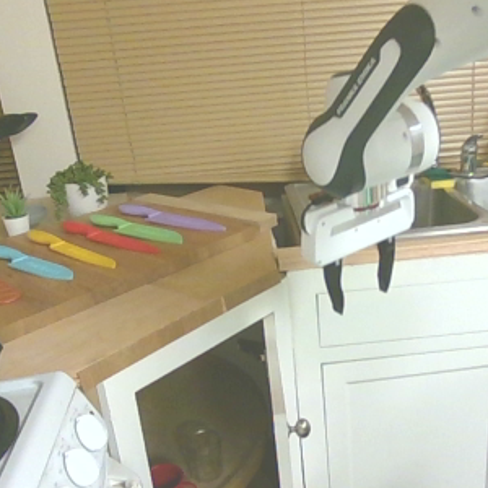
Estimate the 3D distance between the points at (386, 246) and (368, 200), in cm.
11.8
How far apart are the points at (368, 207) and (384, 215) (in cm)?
5.0
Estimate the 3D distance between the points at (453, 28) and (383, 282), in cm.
47.8
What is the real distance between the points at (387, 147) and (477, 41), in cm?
17.4
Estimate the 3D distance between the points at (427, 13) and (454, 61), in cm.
5.3
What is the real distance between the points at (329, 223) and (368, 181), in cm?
13.7
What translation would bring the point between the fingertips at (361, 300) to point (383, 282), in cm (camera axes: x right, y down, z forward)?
3.4, -2.8, 0.7
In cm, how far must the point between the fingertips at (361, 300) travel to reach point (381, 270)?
5.5
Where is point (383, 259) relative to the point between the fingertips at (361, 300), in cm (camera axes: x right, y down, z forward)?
3.1, -6.3, -1.1
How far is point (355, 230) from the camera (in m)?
0.919
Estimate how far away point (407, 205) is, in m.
0.966
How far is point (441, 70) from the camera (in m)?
0.633
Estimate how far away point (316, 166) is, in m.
0.750
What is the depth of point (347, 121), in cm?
70.1
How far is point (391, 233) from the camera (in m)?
0.966
